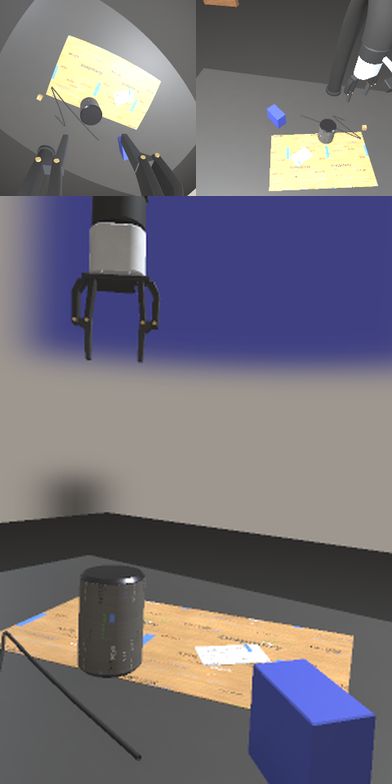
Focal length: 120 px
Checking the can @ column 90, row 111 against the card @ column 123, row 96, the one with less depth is the can.
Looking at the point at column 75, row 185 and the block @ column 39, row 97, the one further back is the point at column 75, row 185.
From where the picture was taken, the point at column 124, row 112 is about 0.536 meters away.
